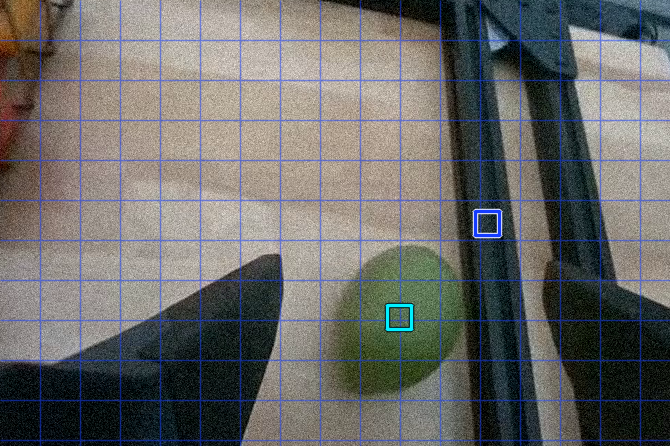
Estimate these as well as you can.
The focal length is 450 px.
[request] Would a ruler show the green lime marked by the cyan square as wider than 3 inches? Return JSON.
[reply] {"answer": false}
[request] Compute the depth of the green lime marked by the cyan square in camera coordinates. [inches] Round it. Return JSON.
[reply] {"answer_in": 6}
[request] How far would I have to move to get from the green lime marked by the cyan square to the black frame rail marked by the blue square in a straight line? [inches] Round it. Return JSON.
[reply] {"answer_in": 3}
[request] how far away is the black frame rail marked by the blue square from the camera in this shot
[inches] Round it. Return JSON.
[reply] {"answer_in": 8}
